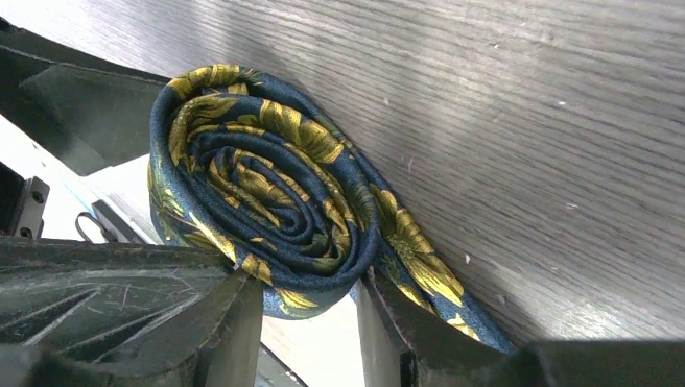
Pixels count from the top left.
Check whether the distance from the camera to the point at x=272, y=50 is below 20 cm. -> Yes
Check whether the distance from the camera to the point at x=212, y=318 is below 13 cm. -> Yes
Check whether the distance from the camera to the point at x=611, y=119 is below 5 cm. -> No
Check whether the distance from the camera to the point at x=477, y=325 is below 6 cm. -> No
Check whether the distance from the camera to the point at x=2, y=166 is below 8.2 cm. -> No
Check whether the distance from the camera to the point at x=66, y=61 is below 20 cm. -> Yes
